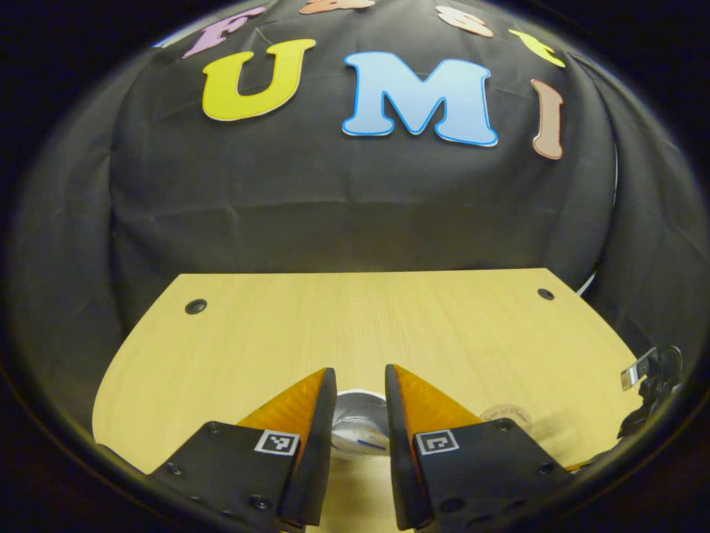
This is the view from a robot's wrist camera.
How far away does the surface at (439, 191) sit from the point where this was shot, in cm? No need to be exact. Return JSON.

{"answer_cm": 54}

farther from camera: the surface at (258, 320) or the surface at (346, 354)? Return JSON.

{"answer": "surface at (258, 320)"}

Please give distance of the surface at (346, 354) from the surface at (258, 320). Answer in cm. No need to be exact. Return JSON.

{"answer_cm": 19}

